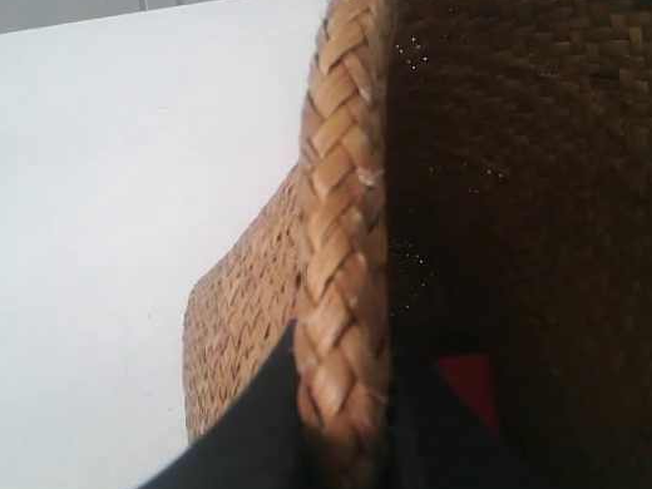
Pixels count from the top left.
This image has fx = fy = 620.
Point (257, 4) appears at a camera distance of 702 mm.
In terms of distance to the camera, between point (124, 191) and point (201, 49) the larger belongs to point (201, 49).
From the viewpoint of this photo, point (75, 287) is 460 mm away.
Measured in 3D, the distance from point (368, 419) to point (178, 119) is 539 mm.
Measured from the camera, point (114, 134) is 553 mm away.
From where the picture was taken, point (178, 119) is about 574 mm away.
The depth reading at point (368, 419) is 73 mm.
